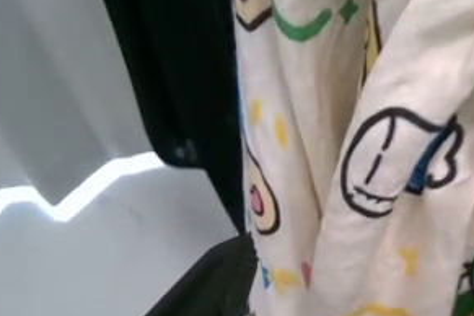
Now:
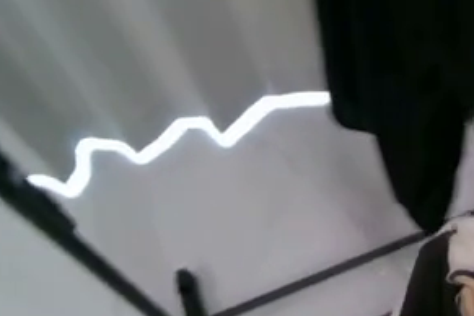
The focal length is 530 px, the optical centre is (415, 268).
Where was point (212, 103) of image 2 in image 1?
[38, 171]
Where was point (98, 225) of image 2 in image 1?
out of view
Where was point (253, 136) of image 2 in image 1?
[95, 203]
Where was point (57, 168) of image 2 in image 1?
out of view
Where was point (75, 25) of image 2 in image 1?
out of view
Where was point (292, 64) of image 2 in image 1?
[134, 122]
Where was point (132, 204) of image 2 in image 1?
out of view
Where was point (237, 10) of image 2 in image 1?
[58, 64]
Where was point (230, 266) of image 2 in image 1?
out of view
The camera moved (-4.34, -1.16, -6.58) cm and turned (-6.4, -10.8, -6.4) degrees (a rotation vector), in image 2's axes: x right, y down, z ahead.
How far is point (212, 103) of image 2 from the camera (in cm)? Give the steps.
Same point in image 1: (38, 171)
Lens distortion: too large to triangulate
Depth by eye ≈ 108.8 cm
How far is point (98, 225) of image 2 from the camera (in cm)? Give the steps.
Same point in image 1: out of view, so can't triangulate
Depth by eye ≈ 109.2 cm
